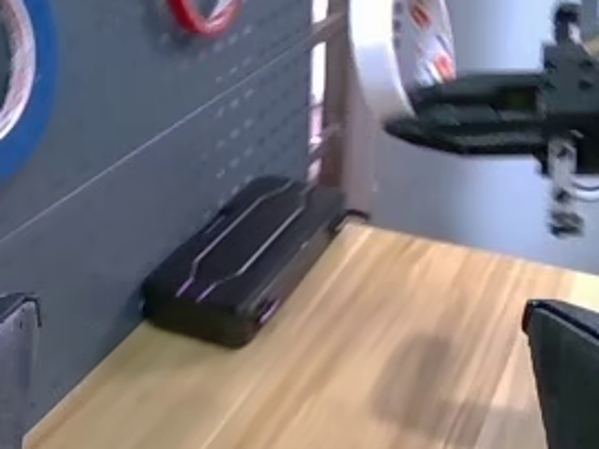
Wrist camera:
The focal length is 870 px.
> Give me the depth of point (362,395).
Looking through the camera, point (362,395) is about 0.524 m away.
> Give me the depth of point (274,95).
Looking through the camera, point (274,95) is about 0.722 m away.
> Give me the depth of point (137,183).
Looking through the camera, point (137,183) is about 0.543 m away.
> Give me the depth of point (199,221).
Looking through the camera, point (199,221) is about 0.630 m away.
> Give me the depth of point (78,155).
Looking through the camera, point (78,155) is about 0.478 m away.
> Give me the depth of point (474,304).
Looking through the camera, point (474,304) is about 0.622 m away.
